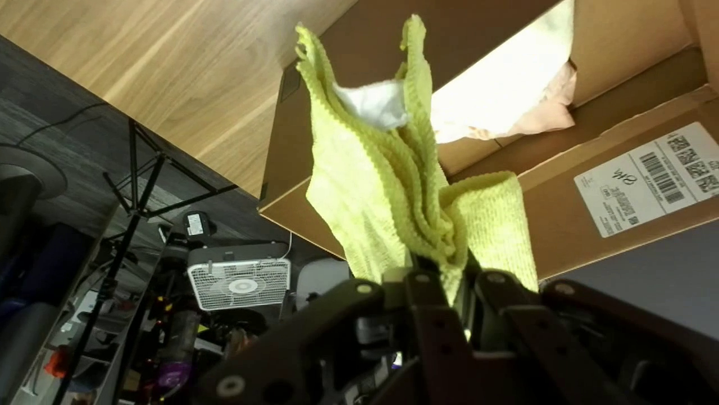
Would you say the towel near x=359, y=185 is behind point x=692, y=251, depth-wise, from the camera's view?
No
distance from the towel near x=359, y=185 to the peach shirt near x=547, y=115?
21.8 in
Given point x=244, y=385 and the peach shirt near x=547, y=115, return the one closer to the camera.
Point x=244, y=385
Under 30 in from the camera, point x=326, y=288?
No
